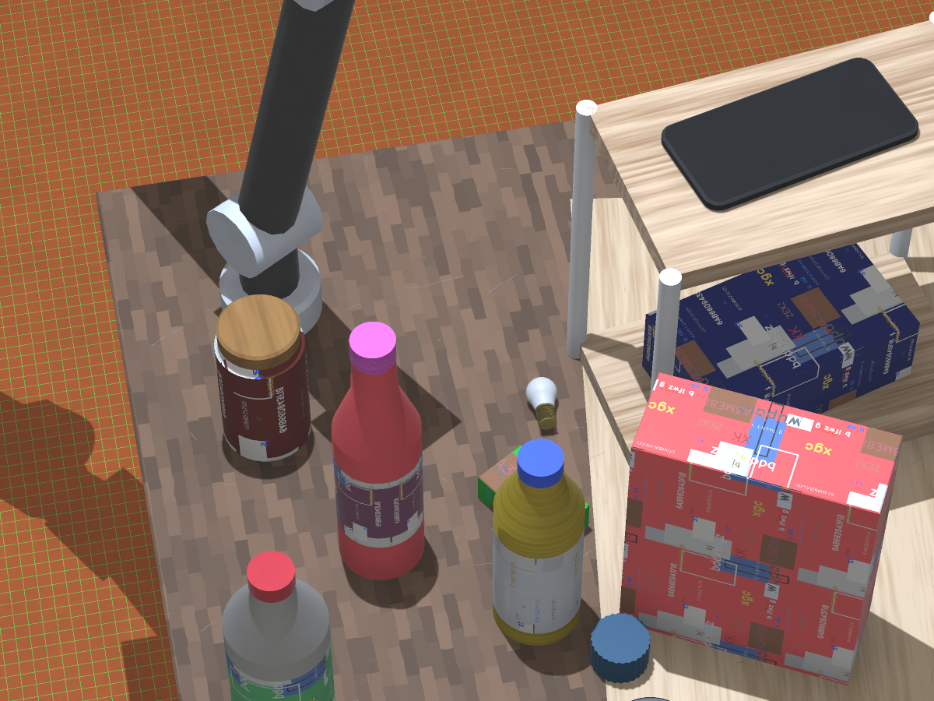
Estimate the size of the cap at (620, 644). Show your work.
True size ≈ 4.6 cm
Edge pixels: (618, 682), (622, 614)
Apparent size = √((622 - 618)² + (682 - 614)²) = 68 px
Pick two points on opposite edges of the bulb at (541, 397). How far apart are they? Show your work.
True size ≈ 3.8 cm
Edge pixels: (541, 377), (541, 428)
Apparent size = 428 - 377 = 51 px
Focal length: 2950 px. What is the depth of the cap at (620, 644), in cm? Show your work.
Depth = focal length · true size / apparent size = 2950 · 4.6 / 68 = 199.6 cm
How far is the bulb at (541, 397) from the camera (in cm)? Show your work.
Depth = focal length · true size / apparent size = 2950 · 3.8 / 51 = 219.8 cm
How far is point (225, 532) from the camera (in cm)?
206.9
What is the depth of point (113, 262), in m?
2.221
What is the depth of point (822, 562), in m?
1.889
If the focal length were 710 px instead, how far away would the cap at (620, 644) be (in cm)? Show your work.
Depth = focal length · true size / apparent size = 710 · 4.6 / 68 = 48.0 cm
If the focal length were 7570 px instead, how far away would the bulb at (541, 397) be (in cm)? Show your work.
Depth = focal length · true size / apparent size = 7570 · 3.8 / 51 = 564.0 cm
